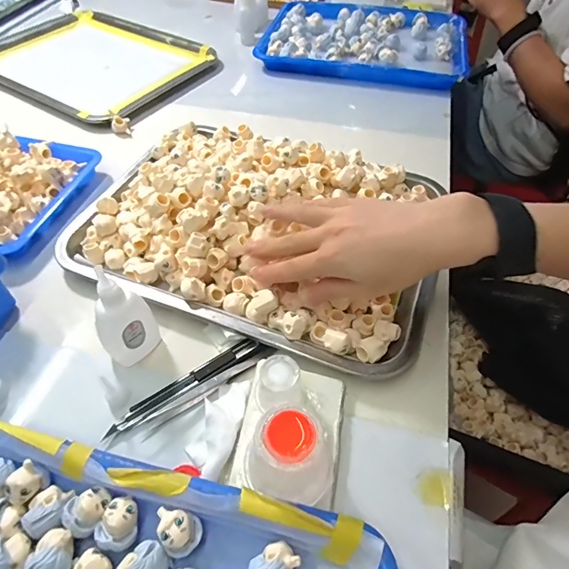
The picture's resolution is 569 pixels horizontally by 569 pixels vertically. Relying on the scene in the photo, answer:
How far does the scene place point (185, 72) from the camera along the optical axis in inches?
25.34

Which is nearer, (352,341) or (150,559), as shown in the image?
(150,559)

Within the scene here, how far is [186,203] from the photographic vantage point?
1.270 ft

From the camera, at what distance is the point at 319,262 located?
292mm

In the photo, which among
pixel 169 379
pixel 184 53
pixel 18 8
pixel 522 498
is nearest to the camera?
pixel 169 379

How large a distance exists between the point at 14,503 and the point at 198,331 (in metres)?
0.167

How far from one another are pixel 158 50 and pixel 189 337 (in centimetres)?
55.3

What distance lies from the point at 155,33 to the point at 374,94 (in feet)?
1.298

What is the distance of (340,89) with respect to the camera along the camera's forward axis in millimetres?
627

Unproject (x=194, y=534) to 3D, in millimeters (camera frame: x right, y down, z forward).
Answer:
(-55, 152, 244)

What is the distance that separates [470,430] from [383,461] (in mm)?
238

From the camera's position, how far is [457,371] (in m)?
0.528

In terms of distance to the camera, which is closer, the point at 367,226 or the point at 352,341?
the point at 367,226

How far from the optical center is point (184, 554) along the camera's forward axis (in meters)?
0.238

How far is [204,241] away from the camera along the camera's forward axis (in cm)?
35.3

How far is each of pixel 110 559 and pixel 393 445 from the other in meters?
0.198

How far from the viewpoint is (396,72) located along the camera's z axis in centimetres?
59.2

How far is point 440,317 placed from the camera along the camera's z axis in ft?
1.184

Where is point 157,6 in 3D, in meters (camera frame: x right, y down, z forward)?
(-0.266, -0.583, 0.838)

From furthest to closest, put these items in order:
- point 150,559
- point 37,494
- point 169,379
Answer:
point 169,379
point 37,494
point 150,559

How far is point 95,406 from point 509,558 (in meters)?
0.336

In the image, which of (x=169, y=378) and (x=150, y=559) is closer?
(x=150, y=559)

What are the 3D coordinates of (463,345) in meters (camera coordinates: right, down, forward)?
(0.255, 0.087, 0.571)
